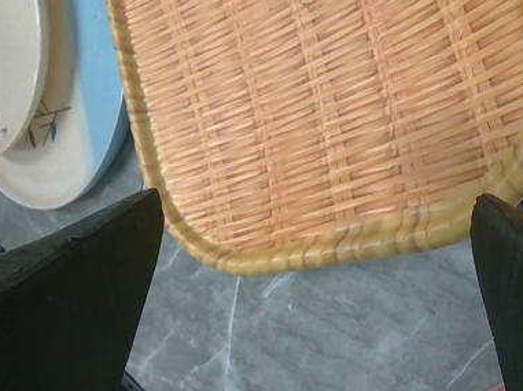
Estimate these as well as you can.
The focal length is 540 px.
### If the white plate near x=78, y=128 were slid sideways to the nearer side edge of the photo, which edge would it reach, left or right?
Left.

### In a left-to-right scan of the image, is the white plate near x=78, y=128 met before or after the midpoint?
Before.

